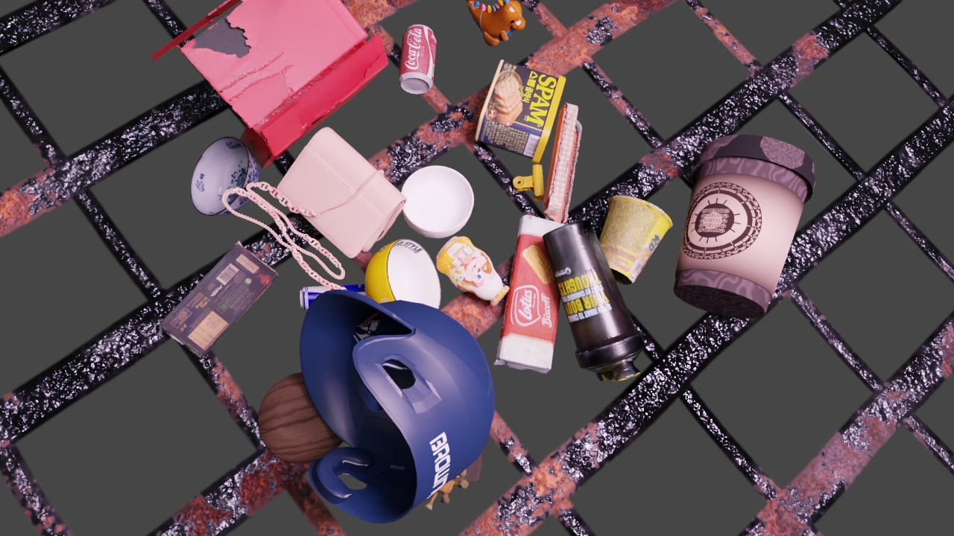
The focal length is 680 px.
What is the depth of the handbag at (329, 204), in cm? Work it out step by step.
Edges: (224, 191), (341, 288)
Real size ≈ 20.0 cm
Size in the image = √((341 - 224)² + (288 - 191)²) = 152 px
Distance = focal length × real size / size in the image = 680 × 20.0 / 152 = 89.5 cm
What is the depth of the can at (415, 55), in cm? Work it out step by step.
Edges: (420, 24), (414, 94)
Real size ≈ 11.0 cm
Size in the image = √((420 - 414)² + (94 - 24)²) = 70 px
Distance = focal length × real size / size in the image = 680 × 11.0 / 70 = 106.9 cm
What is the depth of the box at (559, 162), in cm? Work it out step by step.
Edges: (573, 104), (553, 220)
Real size ≈ 18.0 cm
Size in the image = √((573 - 553)² + (220 - 104)²) = 118 px
Distance = focal length × real size / size in the image = 680 × 18.0 / 118 = 103.7 cm
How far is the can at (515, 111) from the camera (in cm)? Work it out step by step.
Edges: (532, 69), (506, 150)
Real size ≈ 13.0 cm
Size in the image = √((532 - 506)² + (150 - 69)²) = 85 px
Distance = focal length × real size / size in the image = 680 × 13.0 / 85 = 104.0 cm
